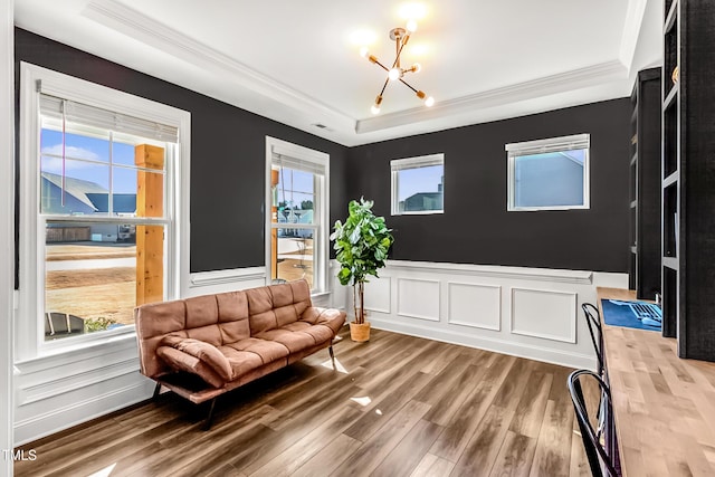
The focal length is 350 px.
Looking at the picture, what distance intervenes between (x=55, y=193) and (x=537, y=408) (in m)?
3.85

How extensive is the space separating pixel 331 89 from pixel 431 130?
147 cm

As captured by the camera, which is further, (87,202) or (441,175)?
(441,175)

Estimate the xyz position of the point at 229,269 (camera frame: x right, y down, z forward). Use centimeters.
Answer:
(-128, 31, 352)

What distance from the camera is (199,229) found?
10.7 feet

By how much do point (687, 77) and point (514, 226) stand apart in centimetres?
265

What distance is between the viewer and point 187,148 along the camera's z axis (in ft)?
10.3

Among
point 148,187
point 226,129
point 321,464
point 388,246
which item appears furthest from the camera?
point 388,246

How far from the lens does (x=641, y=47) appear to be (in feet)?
8.10

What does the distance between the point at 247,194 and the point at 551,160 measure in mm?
3280

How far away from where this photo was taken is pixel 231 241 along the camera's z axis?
3.55 meters

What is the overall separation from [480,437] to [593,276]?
7.00 ft

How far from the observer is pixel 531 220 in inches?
151

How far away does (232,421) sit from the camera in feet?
8.14

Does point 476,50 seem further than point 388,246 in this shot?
No

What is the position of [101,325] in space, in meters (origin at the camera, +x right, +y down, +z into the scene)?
(-1.97, 0.67, 2.70)

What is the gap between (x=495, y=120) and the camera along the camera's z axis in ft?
13.1

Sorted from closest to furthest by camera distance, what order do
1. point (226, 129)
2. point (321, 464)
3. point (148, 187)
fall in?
point (321, 464) → point (148, 187) → point (226, 129)

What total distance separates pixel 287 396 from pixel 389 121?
3.25m

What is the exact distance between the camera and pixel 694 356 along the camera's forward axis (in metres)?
1.40

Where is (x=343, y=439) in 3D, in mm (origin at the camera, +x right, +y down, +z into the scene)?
(-91, 1306, 2279)

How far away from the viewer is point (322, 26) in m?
2.45

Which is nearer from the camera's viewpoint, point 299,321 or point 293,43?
point 293,43
